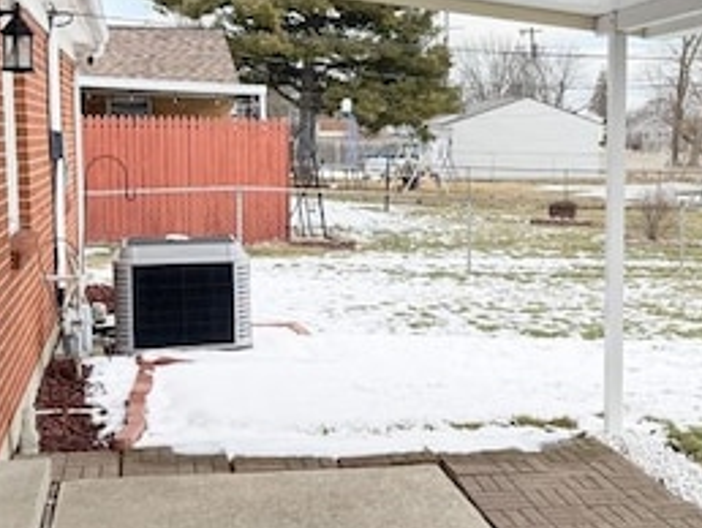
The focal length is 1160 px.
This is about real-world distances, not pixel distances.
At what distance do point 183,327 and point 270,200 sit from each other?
384 inches

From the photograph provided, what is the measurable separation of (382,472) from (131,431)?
4.84 feet

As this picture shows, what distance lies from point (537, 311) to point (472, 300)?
0.93m

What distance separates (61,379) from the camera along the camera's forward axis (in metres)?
7.60

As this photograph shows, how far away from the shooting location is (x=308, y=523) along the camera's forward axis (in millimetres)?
4690

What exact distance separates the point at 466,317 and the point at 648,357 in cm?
221

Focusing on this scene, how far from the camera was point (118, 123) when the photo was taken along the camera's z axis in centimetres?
1793

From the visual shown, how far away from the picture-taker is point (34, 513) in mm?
4513

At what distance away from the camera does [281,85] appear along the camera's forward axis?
84.1 ft

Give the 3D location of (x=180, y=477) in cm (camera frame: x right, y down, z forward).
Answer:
(-75, 95, 533)

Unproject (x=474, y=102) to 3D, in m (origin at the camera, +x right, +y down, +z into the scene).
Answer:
(6.22, -8.09, 57.42)

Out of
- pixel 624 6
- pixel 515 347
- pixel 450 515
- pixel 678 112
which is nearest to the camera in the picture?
pixel 450 515

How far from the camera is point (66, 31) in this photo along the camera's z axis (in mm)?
10142

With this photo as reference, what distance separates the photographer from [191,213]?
1796 centimetres

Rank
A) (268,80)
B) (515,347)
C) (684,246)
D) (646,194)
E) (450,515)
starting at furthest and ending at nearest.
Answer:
1. (268,80)
2. (646,194)
3. (684,246)
4. (515,347)
5. (450,515)

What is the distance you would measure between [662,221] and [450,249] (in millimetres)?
4008

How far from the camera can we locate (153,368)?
25.8 ft

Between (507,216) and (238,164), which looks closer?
(238,164)

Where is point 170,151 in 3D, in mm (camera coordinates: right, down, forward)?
(-2712, -1726, 18084)

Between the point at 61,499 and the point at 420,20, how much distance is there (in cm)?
2055

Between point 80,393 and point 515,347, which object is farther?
point 515,347

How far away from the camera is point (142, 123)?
1789 centimetres

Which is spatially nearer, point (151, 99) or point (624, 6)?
point (624, 6)
